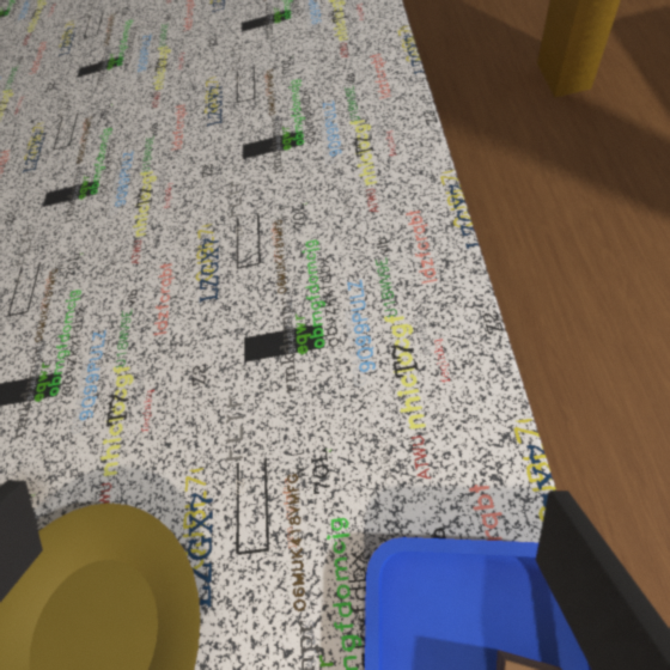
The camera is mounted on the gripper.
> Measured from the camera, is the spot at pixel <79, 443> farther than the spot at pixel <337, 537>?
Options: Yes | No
Yes
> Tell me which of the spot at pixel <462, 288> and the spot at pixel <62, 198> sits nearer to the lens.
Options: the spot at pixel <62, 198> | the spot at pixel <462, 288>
the spot at pixel <462, 288>
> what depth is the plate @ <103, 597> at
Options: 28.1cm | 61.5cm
28.1cm
